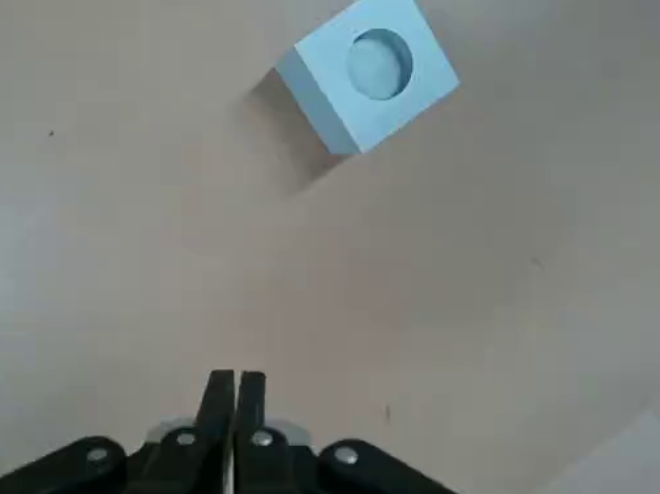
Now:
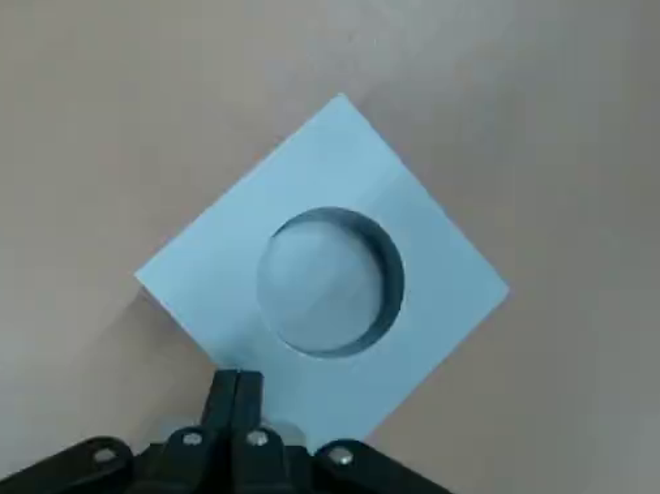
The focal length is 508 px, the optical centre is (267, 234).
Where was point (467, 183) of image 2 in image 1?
[451, 47]
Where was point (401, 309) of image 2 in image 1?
[408, 83]
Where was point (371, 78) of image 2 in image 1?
out of view
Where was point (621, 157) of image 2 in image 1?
[543, 45]
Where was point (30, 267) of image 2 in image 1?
[203, 57]
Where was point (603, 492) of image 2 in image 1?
[494, 235]
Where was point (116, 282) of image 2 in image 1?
[249, 73]
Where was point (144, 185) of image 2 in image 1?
[270, 19]
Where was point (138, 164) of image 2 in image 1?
[269, 6]
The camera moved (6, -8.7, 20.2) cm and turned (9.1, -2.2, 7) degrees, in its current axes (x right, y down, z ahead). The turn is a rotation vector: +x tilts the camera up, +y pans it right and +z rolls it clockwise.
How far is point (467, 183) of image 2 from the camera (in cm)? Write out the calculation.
Same point in image 1: (451, 47)
Lens distortion: small
With the camera's turn undone = (451, 47) rotated by (-9.1, 2.2, -7) degrees = (445, 111)
Disparity in y = 111 - 183 = -72 px
Pixels from centre = 111 - 234 = -123 px
Depth = (focal length * move down - pixels from centre * move ahead) / disparity = (508 * (-8.7) - (-123) * 20.2) / (-72) = (-4419.6 - (-2484.6)) / (-72) = -1935 / (-72) = 26.9 cm
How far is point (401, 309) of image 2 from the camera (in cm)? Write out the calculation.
Same point in image 1: (408, 83)
Lens distortion: small
With the camera's turn undone = (408, 83) rotated by (-9.1, 2.2, -7) degrees = (410, 150)
Disparity in y = 150 - 309 = -159 px
Pixels from centre = 150 - 234 = -84 px
Depth = (focal length * move down - pixels from centre * move ahead) / disparity = (508 * (-8.7) - (-84) * 20.2) / (-159) = (-4419.6 - (-1696.8)) / (-159) = -2722.8 / (-159) = 17.1 cm
